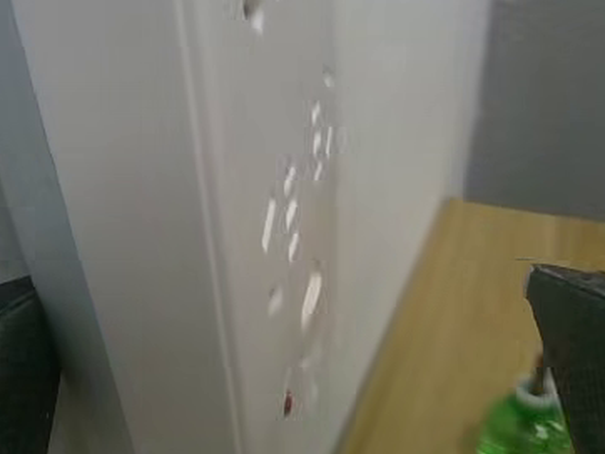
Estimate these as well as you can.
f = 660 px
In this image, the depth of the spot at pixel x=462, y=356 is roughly 42 cm.
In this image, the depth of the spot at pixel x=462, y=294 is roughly 48 cm.
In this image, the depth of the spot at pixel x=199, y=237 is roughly 7 cm.
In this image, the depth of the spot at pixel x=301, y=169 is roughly 11 cm.
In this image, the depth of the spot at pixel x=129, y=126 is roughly 7 cm.
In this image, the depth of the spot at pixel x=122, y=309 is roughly 8 cm.
